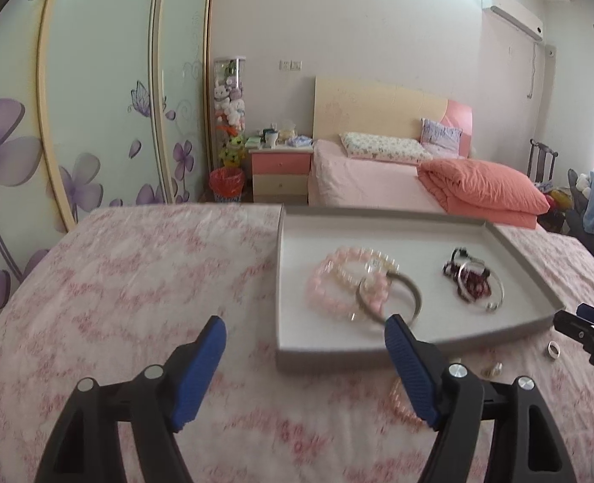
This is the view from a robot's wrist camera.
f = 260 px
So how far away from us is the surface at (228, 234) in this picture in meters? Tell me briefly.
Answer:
0.330 metres from the camera.
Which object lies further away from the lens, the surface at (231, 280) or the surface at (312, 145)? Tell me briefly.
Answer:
Looks like the surface at (312, 145).
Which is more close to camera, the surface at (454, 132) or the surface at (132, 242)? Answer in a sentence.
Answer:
That would be the surface at (132, 242).
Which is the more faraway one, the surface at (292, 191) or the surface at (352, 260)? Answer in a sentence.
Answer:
My answer is the surface at (292, 191).
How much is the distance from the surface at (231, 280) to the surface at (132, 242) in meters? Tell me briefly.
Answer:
About 0.174 metres, straight-line.
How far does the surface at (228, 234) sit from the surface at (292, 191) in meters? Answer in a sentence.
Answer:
They're about 1.682 metres apart.
